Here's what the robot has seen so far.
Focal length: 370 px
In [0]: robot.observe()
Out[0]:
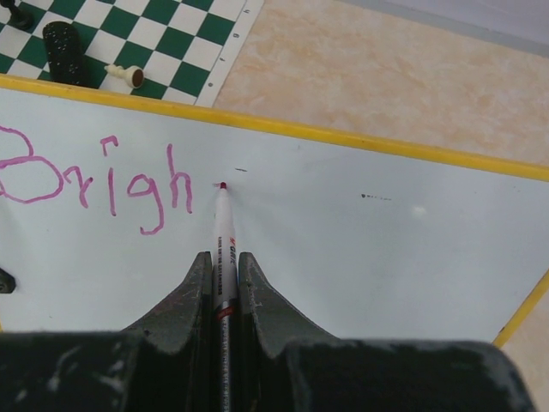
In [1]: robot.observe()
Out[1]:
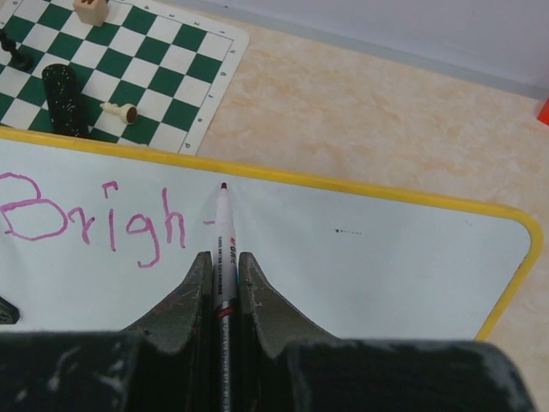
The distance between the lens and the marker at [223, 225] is six inches.
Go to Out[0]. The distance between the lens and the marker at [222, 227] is six inches.
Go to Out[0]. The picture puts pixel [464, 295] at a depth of nine inches.
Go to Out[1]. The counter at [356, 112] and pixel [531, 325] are twelve inches apart.
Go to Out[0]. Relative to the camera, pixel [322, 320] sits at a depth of nine inches.
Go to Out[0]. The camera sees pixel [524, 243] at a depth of eight inches.
